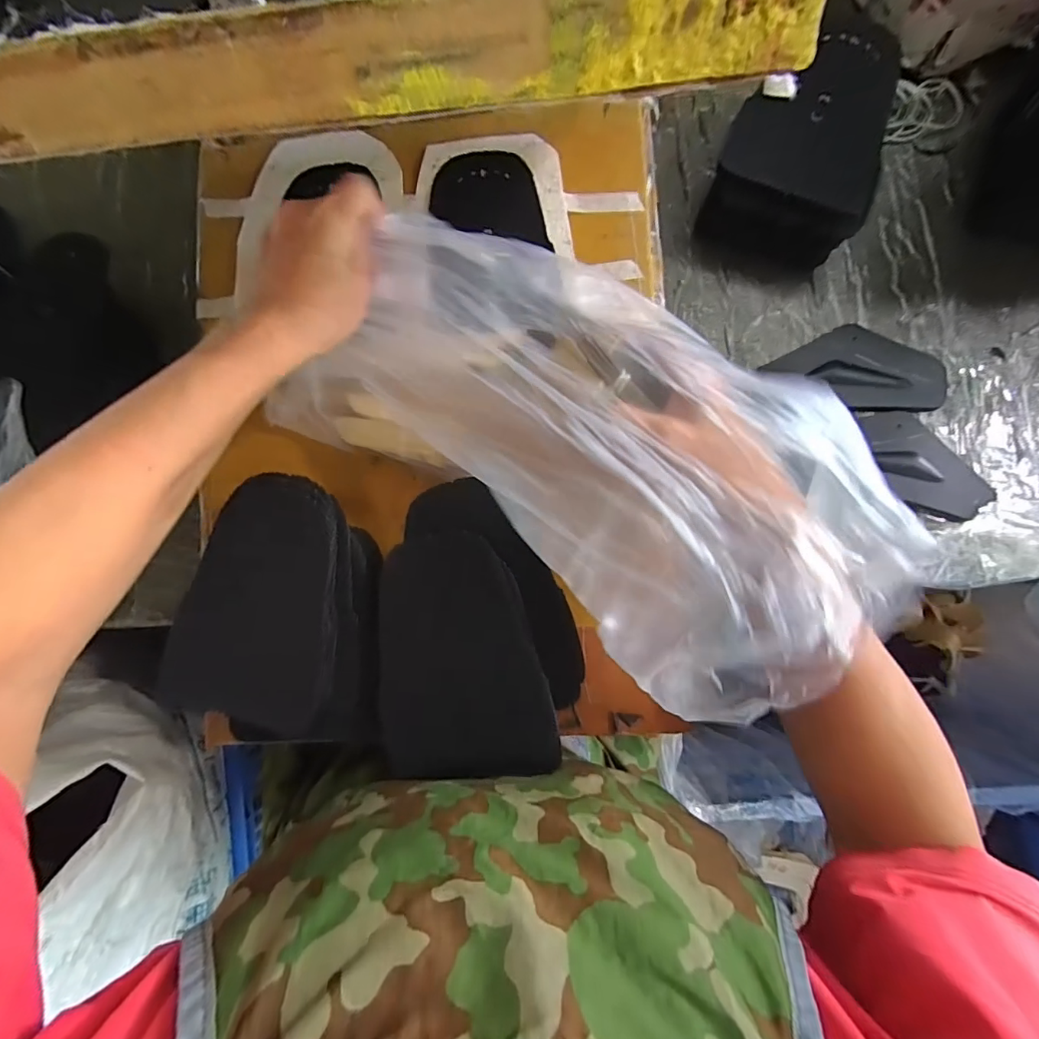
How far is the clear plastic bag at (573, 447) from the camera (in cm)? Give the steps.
Opposite edges: (380, 227), (905, 616)
True size ≈ 34.9 cm
Size in the image = √((905 − 380)² + (616 − 227)²) = 653 px
Focal length ≈ 490 px
Distance = focal length × true size ÷ size in the image = 490 × 34.9 ÷ 653 = 26.2 cm
